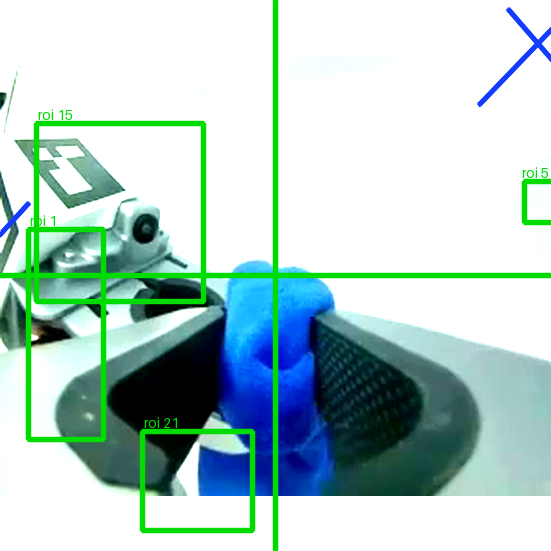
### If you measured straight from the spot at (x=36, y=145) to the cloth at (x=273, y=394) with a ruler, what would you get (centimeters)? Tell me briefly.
They're about 16.2 cm apart.

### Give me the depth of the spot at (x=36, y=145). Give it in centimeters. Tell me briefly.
10.7 cm.

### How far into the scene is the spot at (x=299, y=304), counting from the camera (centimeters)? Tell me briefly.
11.0 cm, roughly.

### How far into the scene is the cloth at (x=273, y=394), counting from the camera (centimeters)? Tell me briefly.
It's roughly 11.1 cm from the lens.

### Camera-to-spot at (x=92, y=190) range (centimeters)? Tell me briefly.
I'd say 12.7 cm.

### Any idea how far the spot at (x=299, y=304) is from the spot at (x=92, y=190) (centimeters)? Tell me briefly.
11.9 cm or so.

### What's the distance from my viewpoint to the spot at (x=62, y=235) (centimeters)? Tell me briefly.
The camera is 11.3 cm from the spot at (x=62, y=235).

